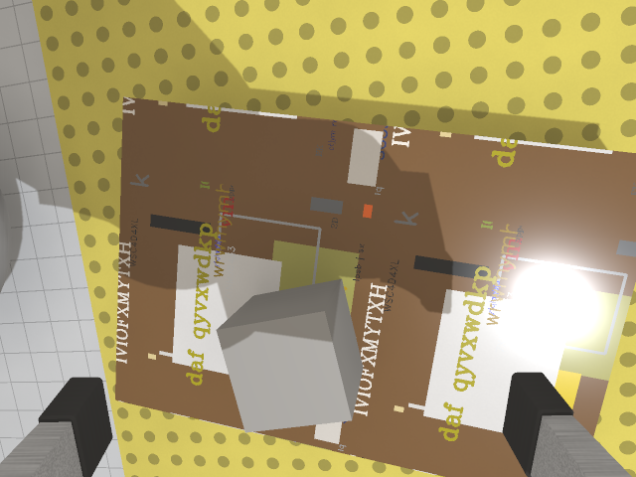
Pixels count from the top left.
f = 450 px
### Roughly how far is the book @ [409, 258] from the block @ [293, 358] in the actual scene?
55 mm.

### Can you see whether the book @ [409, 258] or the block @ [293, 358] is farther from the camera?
The book.

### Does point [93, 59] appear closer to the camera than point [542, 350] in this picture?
No.

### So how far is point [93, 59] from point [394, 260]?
165 mm.

